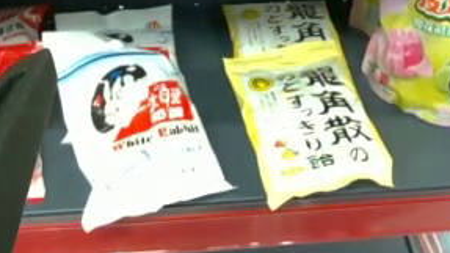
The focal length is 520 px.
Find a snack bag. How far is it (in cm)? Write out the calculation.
Position in the image: (311, 131)
Edge pixels: (251, 141), (361, 106)
Span in pixels = √((361 - 251)² + (141 - 106)²) = 115 px
Actual span ≈ 11.7 cm
Depth = focal length × actual span / span in pixels = 520 × 11.7 / 115 = 52.9 cm
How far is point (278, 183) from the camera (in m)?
0.464
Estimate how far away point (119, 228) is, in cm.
45.3
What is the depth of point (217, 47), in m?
0.599
